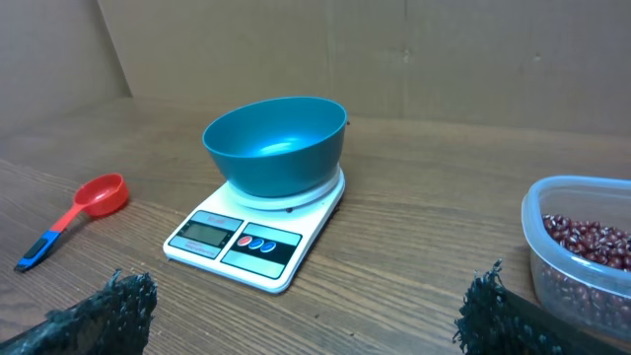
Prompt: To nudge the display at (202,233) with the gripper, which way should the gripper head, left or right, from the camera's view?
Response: left

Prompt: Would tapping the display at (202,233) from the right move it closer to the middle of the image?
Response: no

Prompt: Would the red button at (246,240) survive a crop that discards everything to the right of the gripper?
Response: yes

